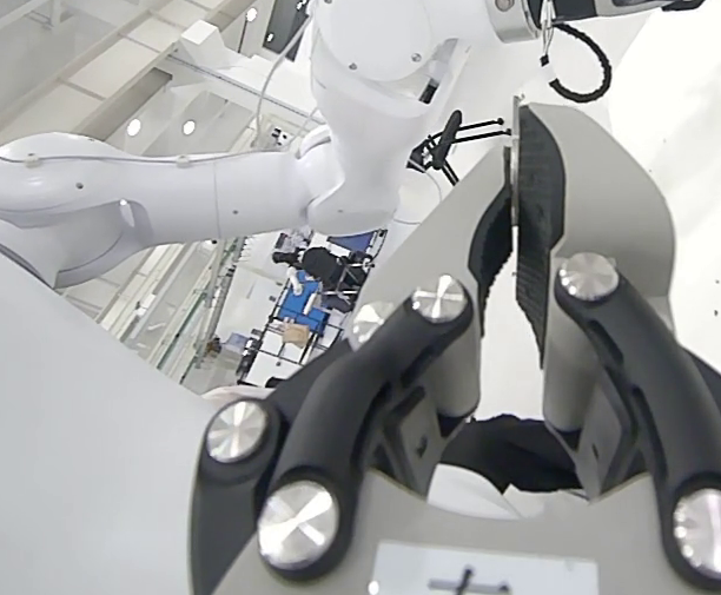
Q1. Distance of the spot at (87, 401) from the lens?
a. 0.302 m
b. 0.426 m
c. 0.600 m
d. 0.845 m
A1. b

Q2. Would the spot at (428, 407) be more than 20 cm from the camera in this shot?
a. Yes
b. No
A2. b

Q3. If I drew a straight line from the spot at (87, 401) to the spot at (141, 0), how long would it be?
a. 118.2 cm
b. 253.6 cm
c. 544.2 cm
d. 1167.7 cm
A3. c

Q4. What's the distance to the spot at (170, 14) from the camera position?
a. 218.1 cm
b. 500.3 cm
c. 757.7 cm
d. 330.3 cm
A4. b

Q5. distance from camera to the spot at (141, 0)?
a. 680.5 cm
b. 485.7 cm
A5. b

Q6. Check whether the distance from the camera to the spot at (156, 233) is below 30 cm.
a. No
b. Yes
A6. a

